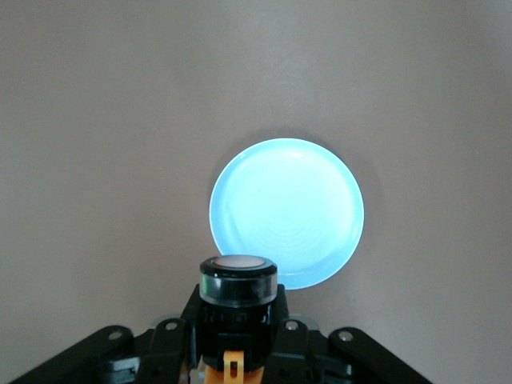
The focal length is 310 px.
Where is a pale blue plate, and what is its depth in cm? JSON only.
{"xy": [286, 200], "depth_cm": 38.5}
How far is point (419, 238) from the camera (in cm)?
38.1
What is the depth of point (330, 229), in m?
0.382
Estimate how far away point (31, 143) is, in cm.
41.4
